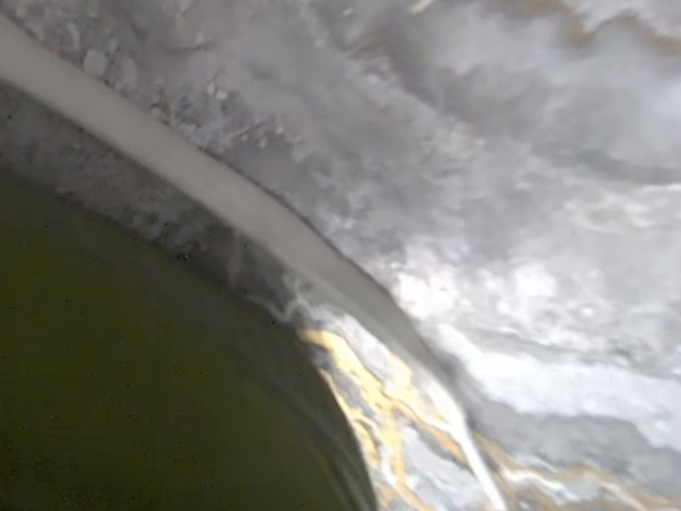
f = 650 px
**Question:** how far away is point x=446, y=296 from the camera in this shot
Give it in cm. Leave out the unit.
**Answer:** 12.6

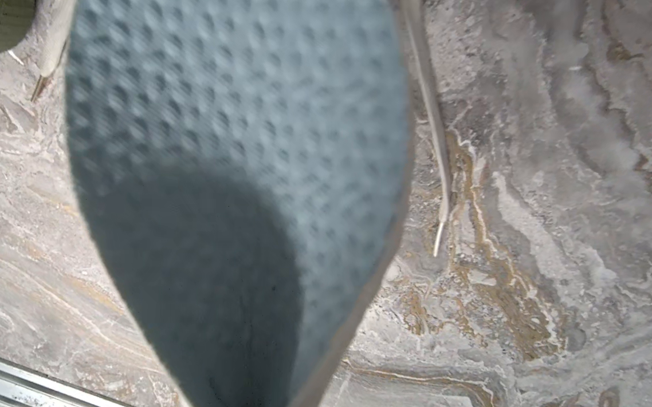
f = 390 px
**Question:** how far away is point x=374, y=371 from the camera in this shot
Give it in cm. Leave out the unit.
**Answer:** 26.5

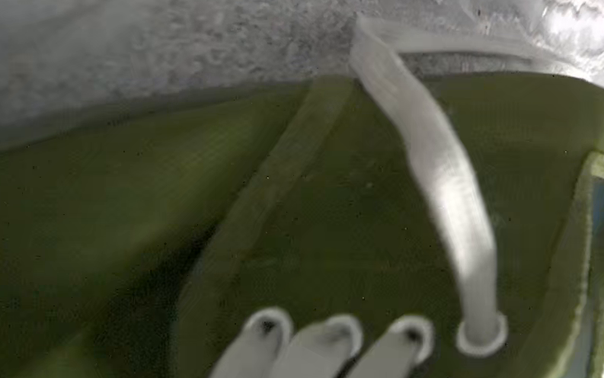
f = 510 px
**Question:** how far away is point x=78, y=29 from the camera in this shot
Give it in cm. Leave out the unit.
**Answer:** 11.6

